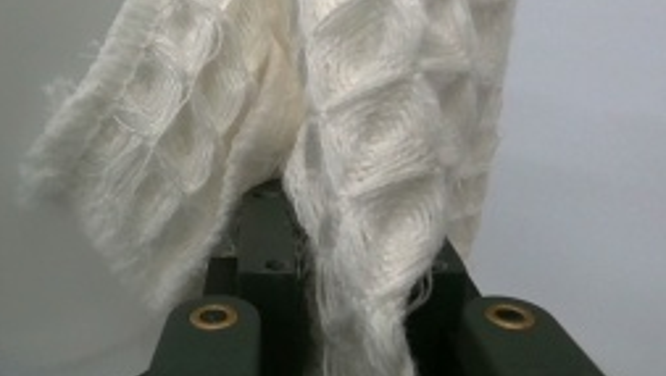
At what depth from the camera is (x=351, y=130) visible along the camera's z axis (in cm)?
7.8

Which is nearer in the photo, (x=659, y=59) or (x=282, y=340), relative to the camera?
(x=282, y=340)

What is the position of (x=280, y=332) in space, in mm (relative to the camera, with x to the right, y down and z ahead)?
(-7, 20, 78)

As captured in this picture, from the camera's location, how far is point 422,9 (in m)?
0.077

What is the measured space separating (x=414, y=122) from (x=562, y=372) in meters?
0.035

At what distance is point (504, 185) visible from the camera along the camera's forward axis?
0.235 meters

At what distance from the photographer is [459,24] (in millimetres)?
79

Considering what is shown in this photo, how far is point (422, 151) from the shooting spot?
0.253 feet

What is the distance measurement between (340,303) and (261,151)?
3.1 centimetres

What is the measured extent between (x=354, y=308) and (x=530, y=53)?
257 millimetres

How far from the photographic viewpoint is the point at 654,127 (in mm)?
240

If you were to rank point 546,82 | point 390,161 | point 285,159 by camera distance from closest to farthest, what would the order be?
point 390,161 → point 285,159 → point 546,82

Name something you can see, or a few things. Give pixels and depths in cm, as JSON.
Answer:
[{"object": "cloth", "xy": [356, 119], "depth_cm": 7.8}]

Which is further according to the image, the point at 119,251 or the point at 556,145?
the point at 556,145

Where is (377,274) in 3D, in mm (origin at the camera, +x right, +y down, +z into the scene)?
(6, 11, 76)

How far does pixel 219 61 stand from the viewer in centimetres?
9.3

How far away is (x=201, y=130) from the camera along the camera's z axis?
94 mm
